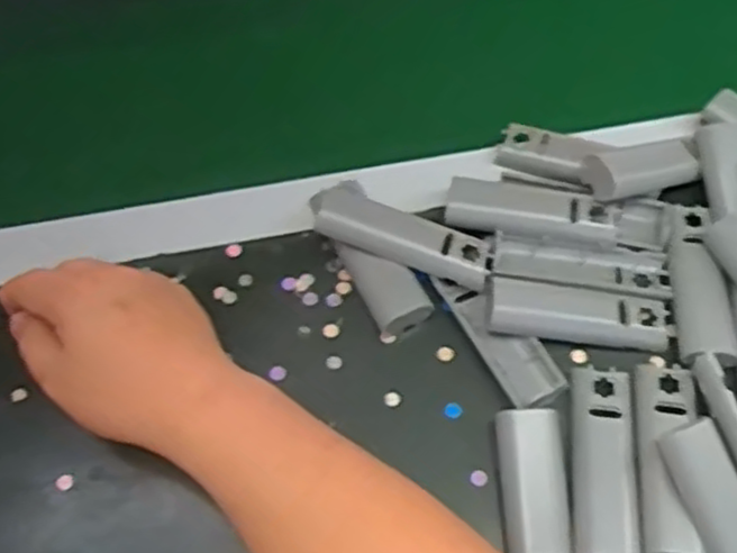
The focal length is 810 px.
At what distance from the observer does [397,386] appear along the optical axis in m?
0.458

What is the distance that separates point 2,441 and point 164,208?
6.26 inches

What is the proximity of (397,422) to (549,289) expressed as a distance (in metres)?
0.116

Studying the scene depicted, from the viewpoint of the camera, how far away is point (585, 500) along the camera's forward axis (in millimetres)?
409

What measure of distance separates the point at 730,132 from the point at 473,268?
0.627 ft

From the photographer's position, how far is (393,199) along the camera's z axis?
1.650ft

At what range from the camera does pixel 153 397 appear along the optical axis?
1.277 ft

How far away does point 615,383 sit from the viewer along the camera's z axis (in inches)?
17.34

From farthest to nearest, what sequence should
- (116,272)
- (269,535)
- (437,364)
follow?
(437,364), (116,272), (269,535)

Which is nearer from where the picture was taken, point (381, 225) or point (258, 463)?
point (258, 463)

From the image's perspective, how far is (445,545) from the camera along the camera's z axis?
1.122 feet

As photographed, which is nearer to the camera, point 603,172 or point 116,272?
point 116,272

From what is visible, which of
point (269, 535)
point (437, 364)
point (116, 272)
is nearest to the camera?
point (269, 535)

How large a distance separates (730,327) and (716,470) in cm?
9.5

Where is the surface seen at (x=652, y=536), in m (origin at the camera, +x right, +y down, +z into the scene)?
(0.141, 0.129, 0.400)

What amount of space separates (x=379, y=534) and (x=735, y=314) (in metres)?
0.255

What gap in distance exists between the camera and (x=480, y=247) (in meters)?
0.472

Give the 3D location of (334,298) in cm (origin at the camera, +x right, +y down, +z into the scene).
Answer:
(-2.0, 1.3, 47.9)

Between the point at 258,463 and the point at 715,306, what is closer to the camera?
the point at 258,463

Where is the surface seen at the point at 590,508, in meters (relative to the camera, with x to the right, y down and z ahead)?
(0.112, 0.117, 0.407)

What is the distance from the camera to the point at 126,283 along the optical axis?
41.4cm

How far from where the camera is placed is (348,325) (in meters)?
0.473

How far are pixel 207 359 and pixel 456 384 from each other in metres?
0.141
